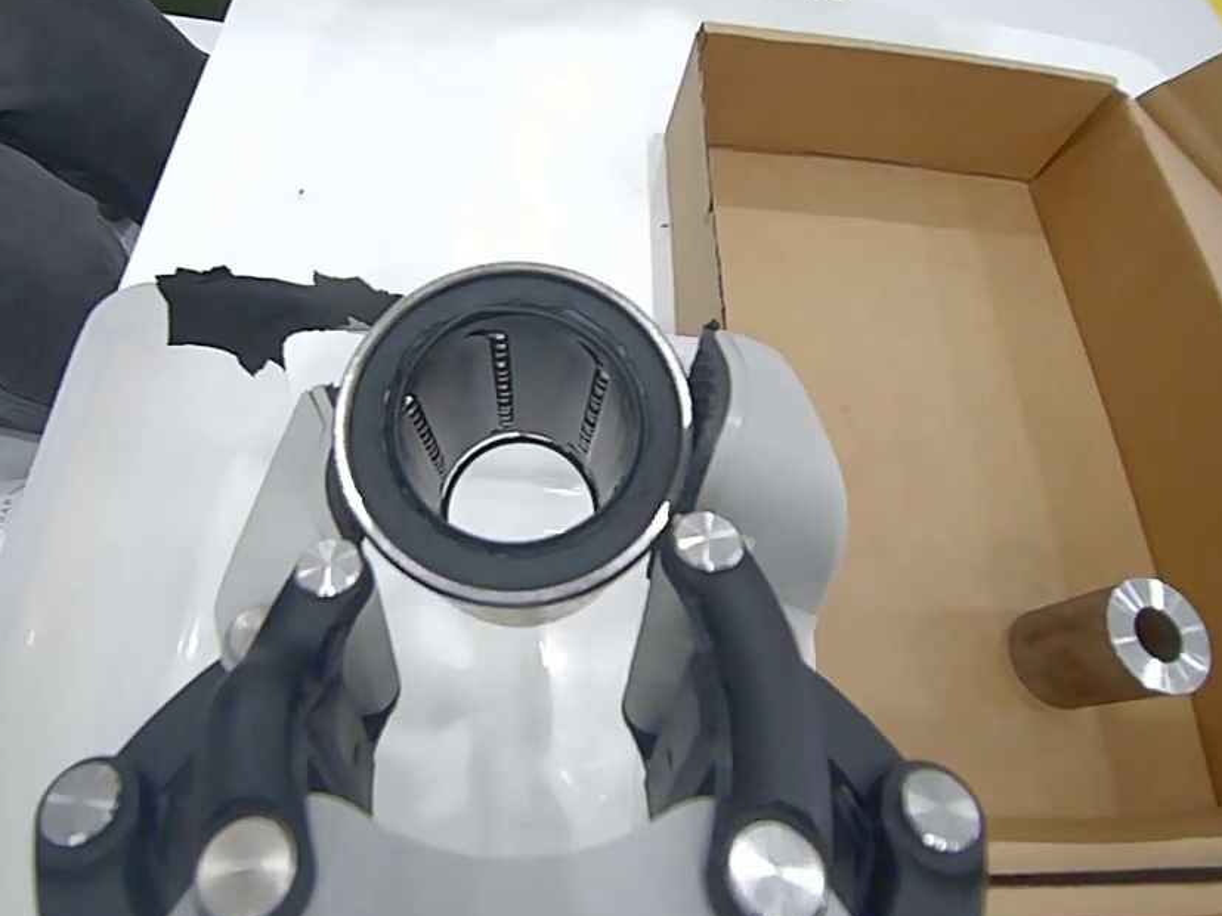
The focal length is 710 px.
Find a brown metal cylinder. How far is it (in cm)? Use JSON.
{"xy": [1122, 641], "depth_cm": 21.9}
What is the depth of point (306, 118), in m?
0.363
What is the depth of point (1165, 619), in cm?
22.5
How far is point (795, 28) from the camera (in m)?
0.427
